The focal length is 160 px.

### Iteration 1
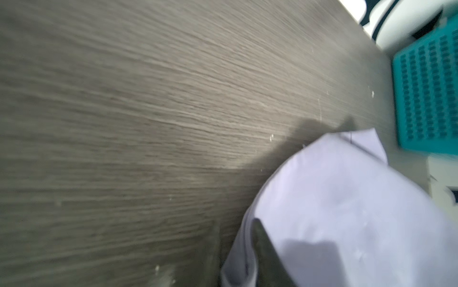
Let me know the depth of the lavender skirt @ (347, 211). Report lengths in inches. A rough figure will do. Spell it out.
five inches

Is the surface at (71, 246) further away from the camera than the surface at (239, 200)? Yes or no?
no

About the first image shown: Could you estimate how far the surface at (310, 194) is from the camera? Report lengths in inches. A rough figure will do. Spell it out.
five inches


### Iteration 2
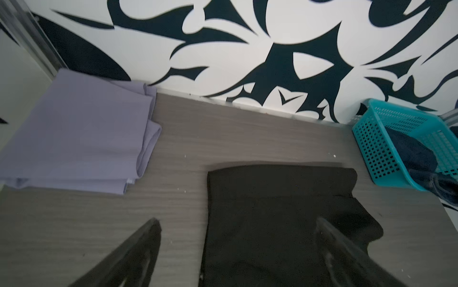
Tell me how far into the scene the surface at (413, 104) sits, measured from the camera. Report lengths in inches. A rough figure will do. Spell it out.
twenty-one inches

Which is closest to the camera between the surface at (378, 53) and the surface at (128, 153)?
the surface at (128, 153)

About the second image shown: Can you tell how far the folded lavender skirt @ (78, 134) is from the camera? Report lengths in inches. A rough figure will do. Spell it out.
eleven inches


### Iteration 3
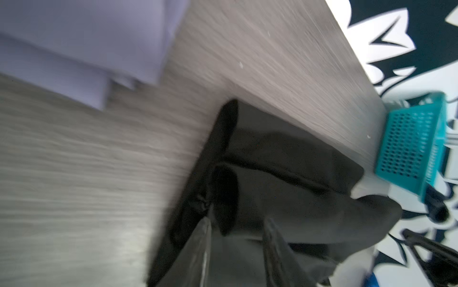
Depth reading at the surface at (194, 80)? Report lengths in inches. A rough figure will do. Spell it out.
six inches


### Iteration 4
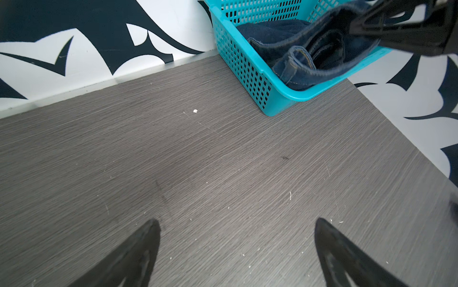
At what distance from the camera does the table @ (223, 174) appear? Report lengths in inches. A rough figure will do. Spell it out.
ten inches

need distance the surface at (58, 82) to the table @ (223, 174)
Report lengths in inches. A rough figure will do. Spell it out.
twelve inches

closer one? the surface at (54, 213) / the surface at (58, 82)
the surface at (54, 213)

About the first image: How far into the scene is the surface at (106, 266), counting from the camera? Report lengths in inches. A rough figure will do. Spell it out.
three inches

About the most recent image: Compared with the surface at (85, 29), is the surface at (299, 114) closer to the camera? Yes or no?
no

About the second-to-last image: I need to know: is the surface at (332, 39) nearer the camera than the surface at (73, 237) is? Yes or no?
no

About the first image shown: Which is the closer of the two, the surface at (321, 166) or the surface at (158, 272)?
the surface at (158, 272)

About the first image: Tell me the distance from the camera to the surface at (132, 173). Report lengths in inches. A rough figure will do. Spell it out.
three inches

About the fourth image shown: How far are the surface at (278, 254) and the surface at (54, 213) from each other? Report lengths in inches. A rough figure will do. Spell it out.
eleven inches

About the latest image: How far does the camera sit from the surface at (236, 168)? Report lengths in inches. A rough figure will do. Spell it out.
ten inches

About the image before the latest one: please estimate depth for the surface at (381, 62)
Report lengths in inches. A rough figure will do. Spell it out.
fifteen inches

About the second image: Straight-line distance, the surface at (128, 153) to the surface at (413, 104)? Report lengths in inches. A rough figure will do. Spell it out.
thirty-four inches

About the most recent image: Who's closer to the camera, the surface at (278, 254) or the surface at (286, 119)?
the surface at (278, 254)

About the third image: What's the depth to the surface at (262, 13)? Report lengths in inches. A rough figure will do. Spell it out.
seven inches

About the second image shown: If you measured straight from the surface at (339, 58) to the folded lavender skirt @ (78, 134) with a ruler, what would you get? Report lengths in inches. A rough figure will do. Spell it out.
twenty-three inches

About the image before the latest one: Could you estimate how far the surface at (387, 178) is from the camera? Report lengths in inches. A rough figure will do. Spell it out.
eighteen inches

